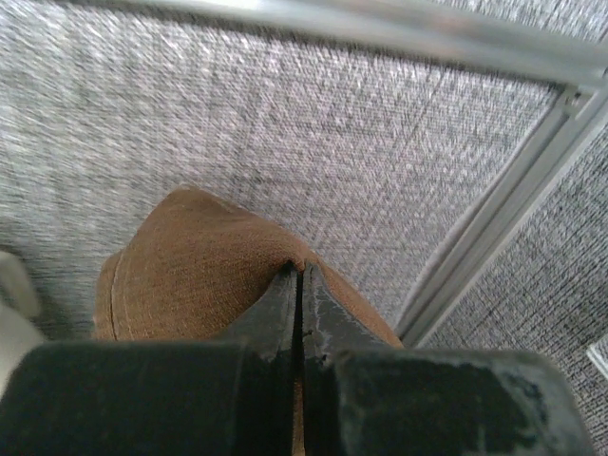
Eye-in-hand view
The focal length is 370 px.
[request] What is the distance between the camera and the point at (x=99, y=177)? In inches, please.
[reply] 12.8
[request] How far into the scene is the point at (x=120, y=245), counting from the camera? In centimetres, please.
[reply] 39.0
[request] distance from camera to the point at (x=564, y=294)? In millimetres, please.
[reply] 394
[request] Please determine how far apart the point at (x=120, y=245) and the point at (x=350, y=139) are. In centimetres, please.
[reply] 26.1
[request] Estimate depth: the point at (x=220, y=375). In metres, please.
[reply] 0.033
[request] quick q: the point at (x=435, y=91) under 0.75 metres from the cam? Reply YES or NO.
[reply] YES.
